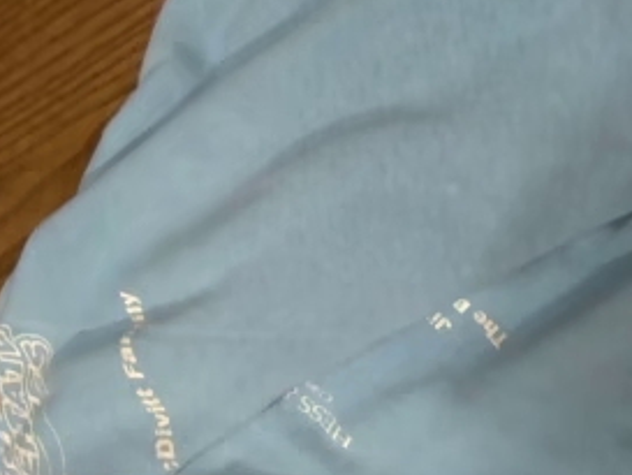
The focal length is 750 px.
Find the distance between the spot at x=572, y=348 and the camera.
Somewhere near 18.8 centimetres.

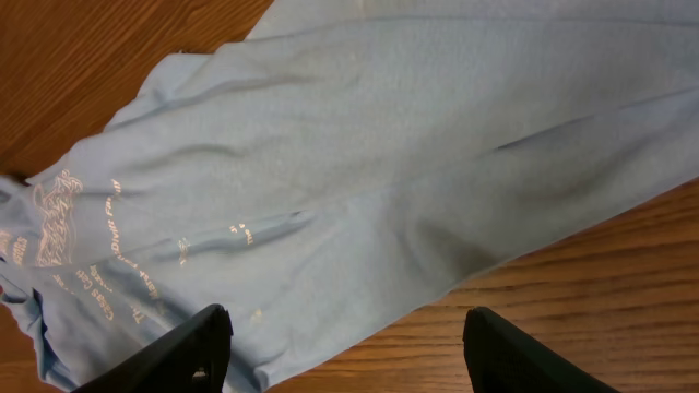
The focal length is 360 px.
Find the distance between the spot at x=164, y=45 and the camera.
Somewhere near 23.8 centimetres.

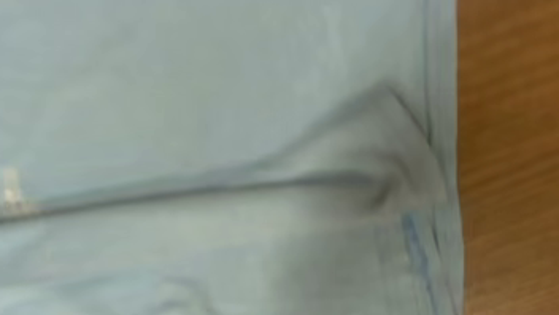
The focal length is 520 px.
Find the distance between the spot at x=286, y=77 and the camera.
Somewhere near 27.8 centimetres.

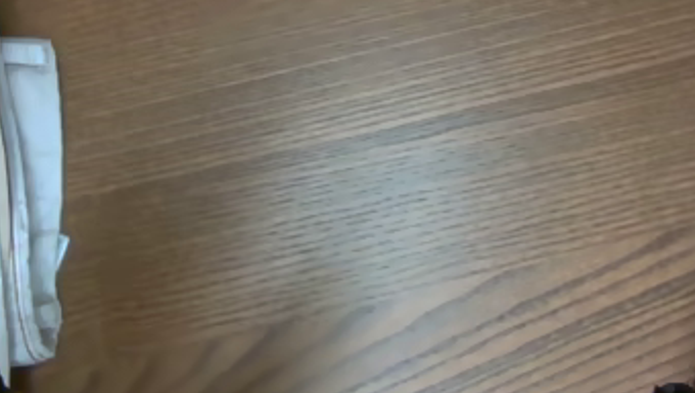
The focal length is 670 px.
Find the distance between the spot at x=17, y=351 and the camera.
Somewhere near 30.9 centimetres.

